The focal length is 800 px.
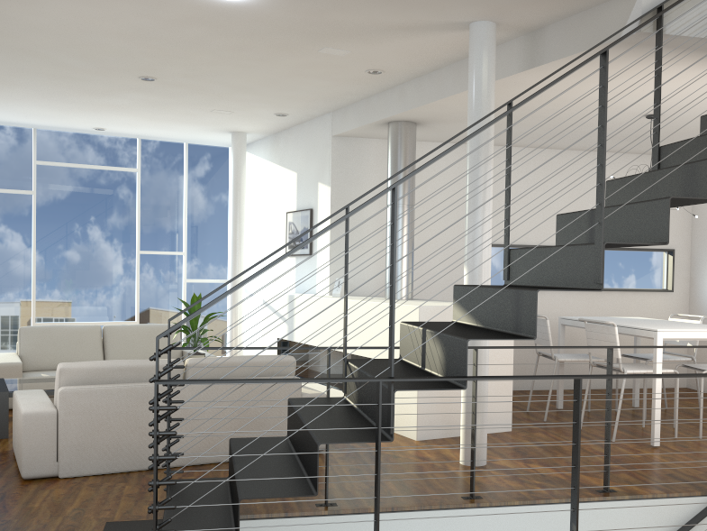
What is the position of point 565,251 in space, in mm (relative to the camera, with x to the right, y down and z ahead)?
(806, -51, 3009)

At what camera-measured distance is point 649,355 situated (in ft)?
19.8

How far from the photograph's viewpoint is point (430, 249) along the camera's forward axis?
7.02 metres

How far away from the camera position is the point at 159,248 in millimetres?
8677

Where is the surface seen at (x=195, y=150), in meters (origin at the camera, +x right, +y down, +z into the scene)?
(-1.71, -1.25, 8.86)

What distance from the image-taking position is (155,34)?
4766mm

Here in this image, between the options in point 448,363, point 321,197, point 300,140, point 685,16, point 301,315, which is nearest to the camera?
point 448,363

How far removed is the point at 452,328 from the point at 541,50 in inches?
79.6

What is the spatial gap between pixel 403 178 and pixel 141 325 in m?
4.79

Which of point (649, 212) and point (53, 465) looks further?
point (53, 465)

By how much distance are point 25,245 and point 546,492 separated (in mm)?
6135

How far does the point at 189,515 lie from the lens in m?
2.85

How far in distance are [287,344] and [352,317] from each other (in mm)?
1291

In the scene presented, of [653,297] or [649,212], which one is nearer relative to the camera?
[649,212]

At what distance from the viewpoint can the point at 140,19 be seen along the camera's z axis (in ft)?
14.7

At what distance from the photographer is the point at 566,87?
4.89 m

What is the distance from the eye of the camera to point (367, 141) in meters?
6.92

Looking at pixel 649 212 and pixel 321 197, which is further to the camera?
pixel 321 197

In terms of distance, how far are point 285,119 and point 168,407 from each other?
516 cm

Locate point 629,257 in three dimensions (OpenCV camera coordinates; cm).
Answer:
(262, -8, 747)

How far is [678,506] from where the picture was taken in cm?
378

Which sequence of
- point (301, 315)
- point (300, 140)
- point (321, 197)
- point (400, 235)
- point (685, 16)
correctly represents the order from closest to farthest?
point (685, 16), point (400, 235), point (301, 315), point (321, 197), point (300, 140)

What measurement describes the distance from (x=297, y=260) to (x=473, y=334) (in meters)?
4.77
